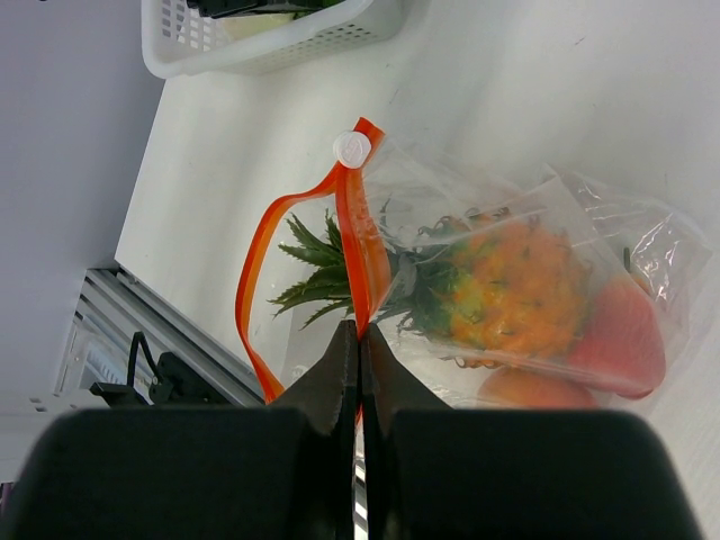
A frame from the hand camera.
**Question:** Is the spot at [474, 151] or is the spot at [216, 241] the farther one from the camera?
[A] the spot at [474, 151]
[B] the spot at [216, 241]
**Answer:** [B] the spot at [216, 241]

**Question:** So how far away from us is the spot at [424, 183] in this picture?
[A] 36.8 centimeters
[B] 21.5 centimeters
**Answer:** [A] 36.8 centimeters

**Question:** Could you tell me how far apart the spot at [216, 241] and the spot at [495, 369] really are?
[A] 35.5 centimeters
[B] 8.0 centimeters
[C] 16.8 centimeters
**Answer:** [A] 35.5 centimeters

